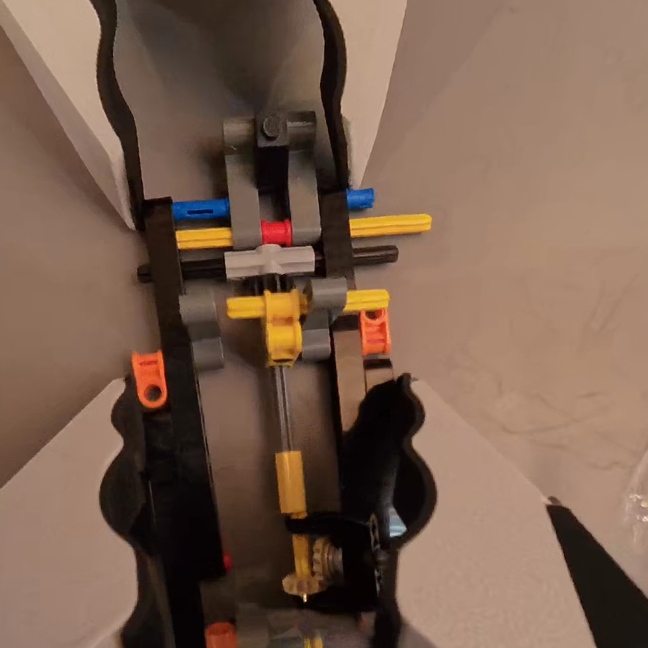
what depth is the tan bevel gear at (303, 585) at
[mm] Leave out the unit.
129
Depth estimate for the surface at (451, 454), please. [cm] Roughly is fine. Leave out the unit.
10
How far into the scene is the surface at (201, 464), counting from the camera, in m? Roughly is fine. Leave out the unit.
0.14
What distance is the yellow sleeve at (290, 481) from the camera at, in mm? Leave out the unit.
135
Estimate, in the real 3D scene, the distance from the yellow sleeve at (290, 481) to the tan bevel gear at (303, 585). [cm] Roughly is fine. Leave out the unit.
3
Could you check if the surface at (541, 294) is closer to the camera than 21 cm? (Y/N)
Y
